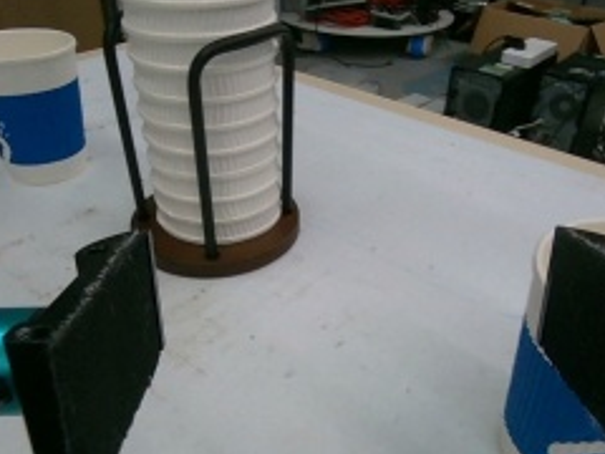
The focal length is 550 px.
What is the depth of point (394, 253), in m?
0.34
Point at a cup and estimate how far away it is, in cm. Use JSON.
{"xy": [16, 64], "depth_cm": 34.0}
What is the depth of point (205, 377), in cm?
25.9
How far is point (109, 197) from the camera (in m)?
0.39
